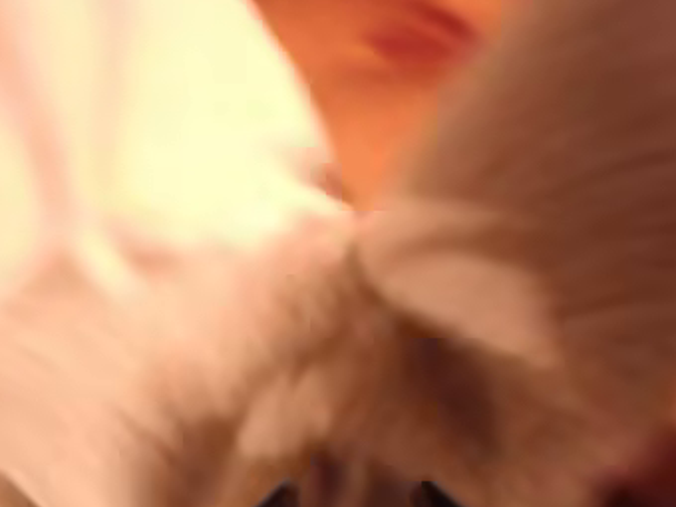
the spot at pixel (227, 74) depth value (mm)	304
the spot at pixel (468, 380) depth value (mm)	264
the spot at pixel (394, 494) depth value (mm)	250
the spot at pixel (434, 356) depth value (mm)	267
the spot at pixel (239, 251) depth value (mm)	274
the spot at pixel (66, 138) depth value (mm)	286
